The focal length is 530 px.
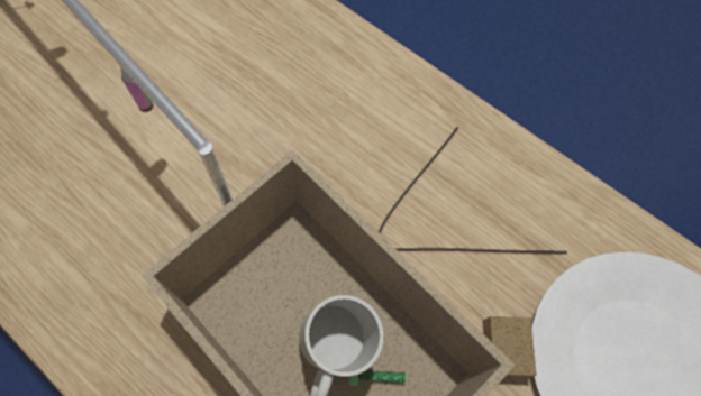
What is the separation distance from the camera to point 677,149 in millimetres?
1531

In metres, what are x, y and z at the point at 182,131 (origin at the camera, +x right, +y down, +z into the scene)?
(-0.147, -0.058, 0.457)

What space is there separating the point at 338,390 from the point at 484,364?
0.531 feet

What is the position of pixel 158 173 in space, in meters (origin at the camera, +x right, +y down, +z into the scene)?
(-0.249, -0.032, 0.673)

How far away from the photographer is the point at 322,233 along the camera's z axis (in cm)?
65.2

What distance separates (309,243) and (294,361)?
14.0 cm

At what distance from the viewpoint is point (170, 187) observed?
0.67 meters

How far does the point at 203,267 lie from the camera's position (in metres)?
0.59

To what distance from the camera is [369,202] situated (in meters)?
0.67

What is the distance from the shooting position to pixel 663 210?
4.791ft

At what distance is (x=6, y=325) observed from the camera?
589 millimetres

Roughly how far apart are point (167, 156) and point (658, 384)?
636mm

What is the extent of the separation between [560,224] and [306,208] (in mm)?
313

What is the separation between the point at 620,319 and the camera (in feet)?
2.08
